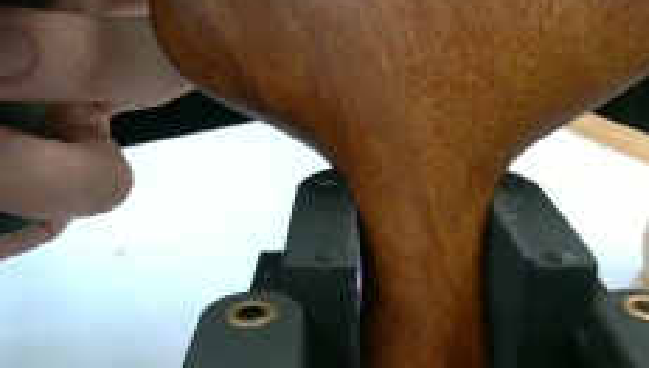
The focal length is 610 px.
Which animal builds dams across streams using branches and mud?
The beaver
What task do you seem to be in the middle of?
Gripping a wooden utensil by its narrow part, with a person's hand close by.
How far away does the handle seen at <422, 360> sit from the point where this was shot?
8.6 cm
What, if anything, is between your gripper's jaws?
A brown wooden handle
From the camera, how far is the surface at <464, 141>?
9.2 cm
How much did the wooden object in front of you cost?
Can't tell from the photo
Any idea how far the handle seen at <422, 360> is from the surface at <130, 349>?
23.0 cm
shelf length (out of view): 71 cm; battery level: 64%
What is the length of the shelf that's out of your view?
71 cm
